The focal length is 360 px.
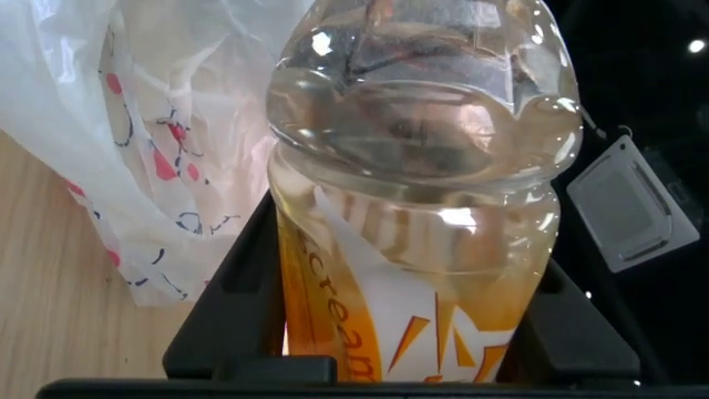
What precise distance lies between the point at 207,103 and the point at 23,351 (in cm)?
26.6

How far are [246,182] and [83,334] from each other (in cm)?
20.1

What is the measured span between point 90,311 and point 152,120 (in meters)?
0.167

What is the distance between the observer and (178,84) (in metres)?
0.329

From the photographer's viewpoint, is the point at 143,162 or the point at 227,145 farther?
the point at 227,145

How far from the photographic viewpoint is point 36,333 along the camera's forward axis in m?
0.136

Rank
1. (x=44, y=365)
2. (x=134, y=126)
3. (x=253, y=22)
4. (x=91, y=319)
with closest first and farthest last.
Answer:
(x=44, y=365)
(x=91, y=319)
(x=134, y=126)
(x=253, y=22)

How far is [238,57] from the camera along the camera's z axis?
1.061 ft

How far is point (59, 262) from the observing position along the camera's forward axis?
155 millimetres

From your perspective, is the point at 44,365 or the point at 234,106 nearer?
the point at 44,365

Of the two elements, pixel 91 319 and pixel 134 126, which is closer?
pixel 91 319

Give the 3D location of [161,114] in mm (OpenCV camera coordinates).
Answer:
(-158, -71, 298)

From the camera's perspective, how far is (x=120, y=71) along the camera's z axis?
0.810 ft

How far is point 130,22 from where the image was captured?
260mm

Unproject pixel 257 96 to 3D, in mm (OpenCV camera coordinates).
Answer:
(-90, -99, 346)

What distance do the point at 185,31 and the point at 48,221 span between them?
0.209m

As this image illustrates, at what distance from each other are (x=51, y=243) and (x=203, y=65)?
0.225 metres

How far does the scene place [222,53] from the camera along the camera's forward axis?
1.054 feet

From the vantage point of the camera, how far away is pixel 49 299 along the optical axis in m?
0.145

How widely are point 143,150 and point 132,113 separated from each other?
27 millimetres

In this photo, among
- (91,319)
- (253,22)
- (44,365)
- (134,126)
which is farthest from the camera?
(253,22)

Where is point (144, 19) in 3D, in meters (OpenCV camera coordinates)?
(-0.156, -0.137, 0.271)

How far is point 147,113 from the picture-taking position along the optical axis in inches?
11.07
